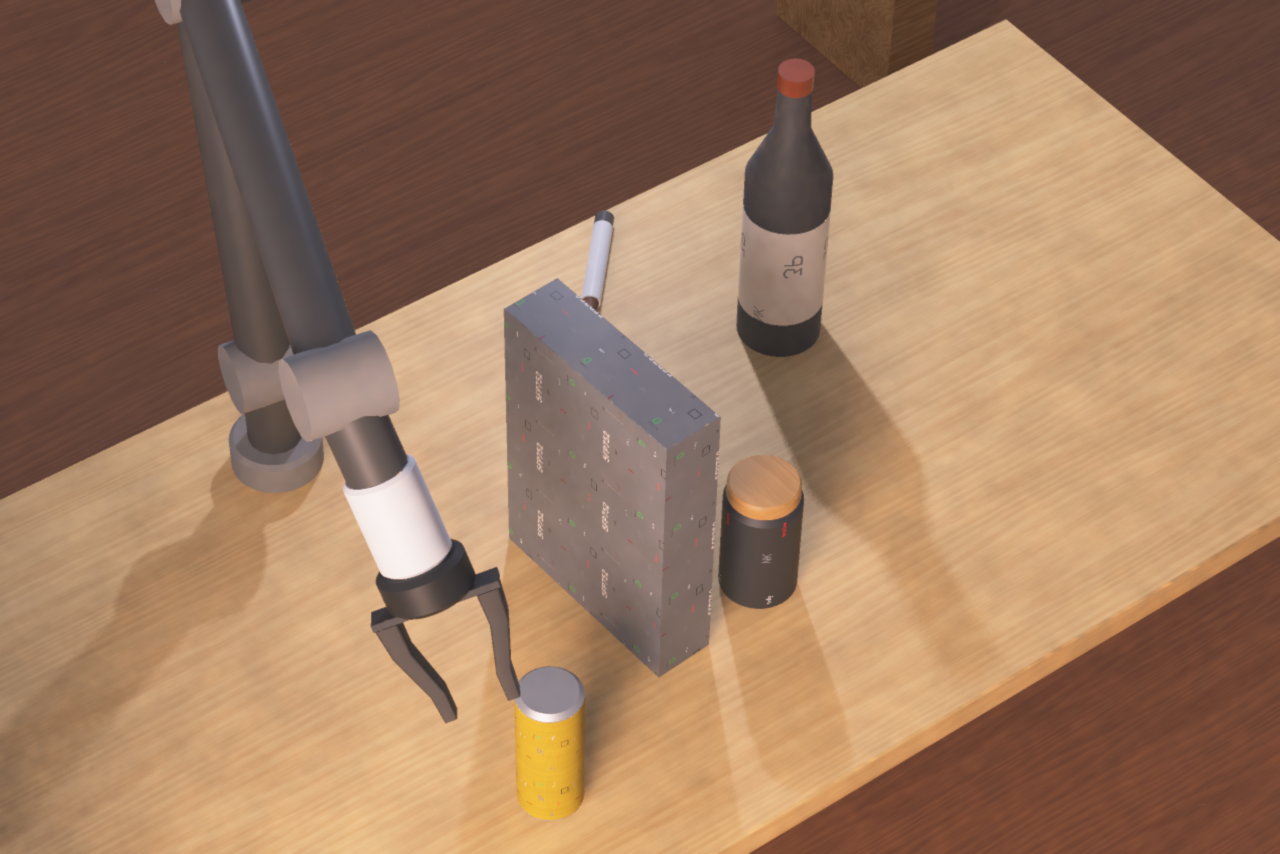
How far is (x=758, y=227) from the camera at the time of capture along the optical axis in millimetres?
2602

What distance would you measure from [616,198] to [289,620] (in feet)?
4.480

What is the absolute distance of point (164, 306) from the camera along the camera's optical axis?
11.860 feet

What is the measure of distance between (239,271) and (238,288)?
1.8 cm

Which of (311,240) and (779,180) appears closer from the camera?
(311,240)

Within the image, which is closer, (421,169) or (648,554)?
(648,554)

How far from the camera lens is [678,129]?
3.845 m

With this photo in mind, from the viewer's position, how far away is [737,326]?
2720mm

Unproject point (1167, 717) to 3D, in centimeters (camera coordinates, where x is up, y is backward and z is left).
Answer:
(-30.8, -322.0, -56.0)

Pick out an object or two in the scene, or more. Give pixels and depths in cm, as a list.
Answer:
- box [610,475]: 234.7 cm
- marker [597,258]: 276.1 cm

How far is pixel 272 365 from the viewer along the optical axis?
8.184 ft

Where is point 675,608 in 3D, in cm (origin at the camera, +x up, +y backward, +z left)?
(-14.4, -240.5, -2.8)

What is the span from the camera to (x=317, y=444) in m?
2.579

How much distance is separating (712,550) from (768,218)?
0.342m

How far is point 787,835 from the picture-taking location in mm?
3109

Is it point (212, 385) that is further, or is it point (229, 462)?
point (212, 385)

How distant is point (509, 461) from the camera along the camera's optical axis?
2.479m

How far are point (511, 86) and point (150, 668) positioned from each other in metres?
1.592
